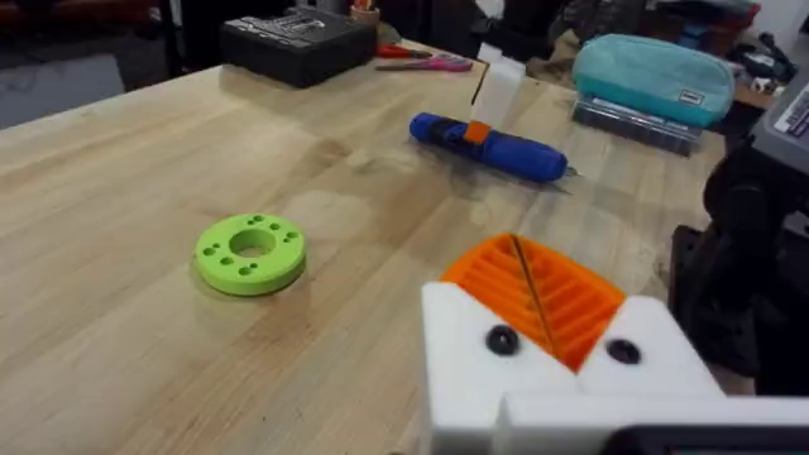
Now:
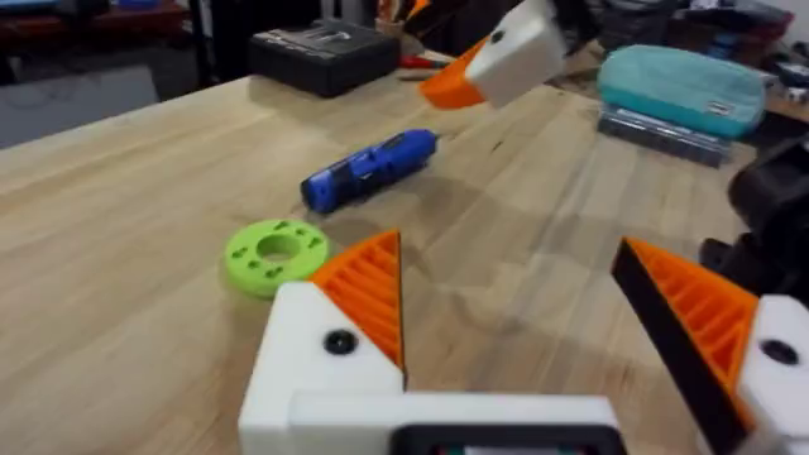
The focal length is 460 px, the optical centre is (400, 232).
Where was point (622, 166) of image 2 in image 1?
[597, 155]
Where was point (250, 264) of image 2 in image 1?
[223, 261]
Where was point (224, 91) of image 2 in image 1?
[194, 81]
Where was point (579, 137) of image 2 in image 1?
[554, 126]
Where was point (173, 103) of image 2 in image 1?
[140, 93]
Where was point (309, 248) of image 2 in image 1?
[284, 243]
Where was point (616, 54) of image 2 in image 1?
[590, 44]
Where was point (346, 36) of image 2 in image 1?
[321, 24]
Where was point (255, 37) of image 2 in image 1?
[227, 24]
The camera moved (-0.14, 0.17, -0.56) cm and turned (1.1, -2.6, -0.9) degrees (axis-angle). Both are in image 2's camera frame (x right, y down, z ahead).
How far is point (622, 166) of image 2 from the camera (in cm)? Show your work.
In image 1: (597, 155)
Lens distortion: small
Without the rotation = (597, 155) rotated by (-1.1, 2.6, 0.9) degrees = (623, 166)
Shift in x = 623 − 622 = 1 px, too small to triangulate
Estimated depth ≈ 66.5 cm
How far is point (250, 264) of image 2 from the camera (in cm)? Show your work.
In image 1: (223, 261)
Lens distortion: small
Without the rotation = (223, 261) rotated by (-1.1, 2.6, 0.9) degrees = (246, 267)
Shift in x = 246 − 250 = -4 px, too small to triangulate
Estimated depth ≈ 38.1 cm
